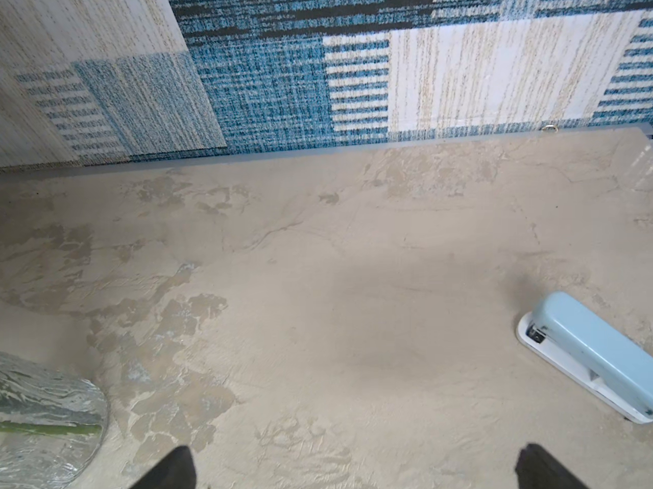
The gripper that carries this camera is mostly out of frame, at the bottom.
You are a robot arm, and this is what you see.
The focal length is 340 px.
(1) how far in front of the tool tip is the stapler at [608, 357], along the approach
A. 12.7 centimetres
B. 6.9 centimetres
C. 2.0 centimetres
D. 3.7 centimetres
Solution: A
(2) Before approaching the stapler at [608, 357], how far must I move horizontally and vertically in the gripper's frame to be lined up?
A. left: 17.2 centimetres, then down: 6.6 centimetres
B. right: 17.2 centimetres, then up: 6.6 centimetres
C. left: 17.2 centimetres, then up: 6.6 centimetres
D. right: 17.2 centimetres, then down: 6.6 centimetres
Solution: D
